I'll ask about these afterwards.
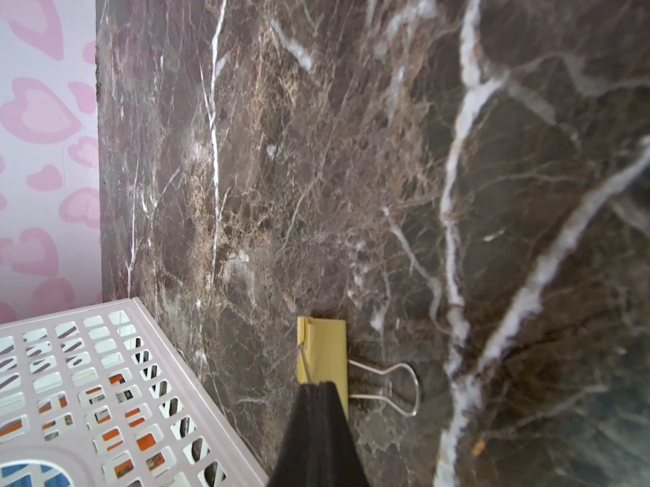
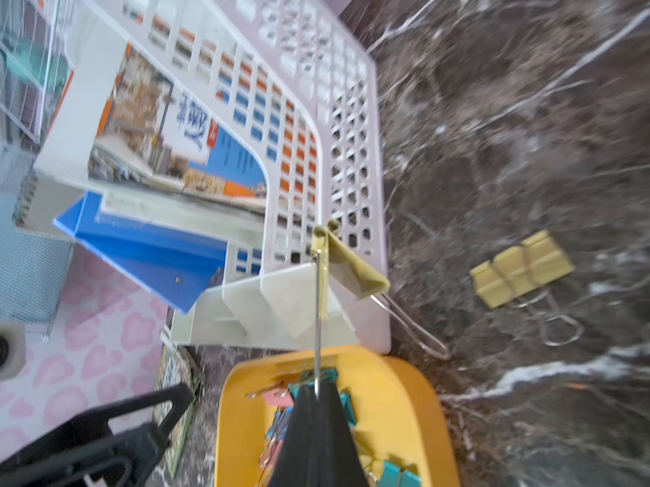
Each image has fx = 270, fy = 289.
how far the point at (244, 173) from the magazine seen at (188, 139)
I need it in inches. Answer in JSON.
{"result_in": 2.5}
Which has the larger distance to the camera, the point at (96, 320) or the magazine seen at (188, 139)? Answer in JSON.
{"result": "point at (96, 320)"}
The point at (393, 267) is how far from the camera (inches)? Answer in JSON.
{"result_in": 10.4}
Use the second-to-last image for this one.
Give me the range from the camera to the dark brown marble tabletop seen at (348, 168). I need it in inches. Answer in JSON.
{"result_in": 5.1}
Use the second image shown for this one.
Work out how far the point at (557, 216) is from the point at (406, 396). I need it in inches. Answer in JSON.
{"result_in": 5.9}
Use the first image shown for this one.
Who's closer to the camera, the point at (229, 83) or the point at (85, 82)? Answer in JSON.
{"result": "point at (229, 83)"}
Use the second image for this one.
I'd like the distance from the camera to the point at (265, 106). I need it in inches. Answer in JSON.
{"result_in": 12.0}
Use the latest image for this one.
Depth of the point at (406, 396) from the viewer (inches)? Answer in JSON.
{"result_in": 6.5}
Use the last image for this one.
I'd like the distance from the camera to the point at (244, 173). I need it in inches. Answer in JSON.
{"result_in": 11.7}
